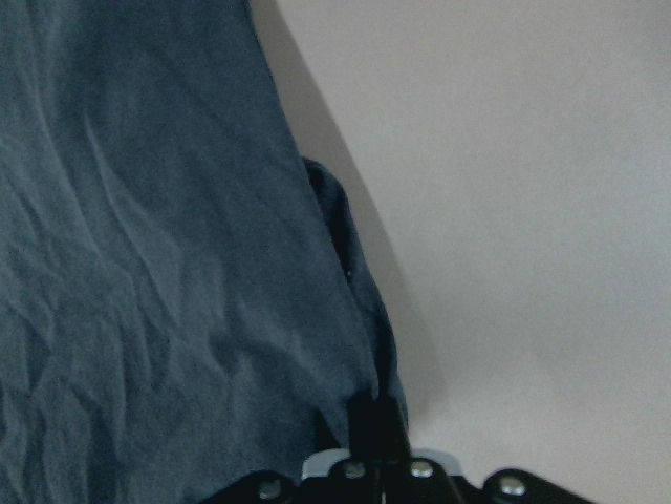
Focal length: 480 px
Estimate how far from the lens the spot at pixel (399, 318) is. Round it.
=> ~18 cm
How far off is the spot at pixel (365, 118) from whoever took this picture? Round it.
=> ~18 cm
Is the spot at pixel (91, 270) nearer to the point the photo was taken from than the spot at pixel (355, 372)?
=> Nope
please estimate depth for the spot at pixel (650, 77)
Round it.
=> ~16 cm
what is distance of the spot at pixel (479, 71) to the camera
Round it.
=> ~17 cm
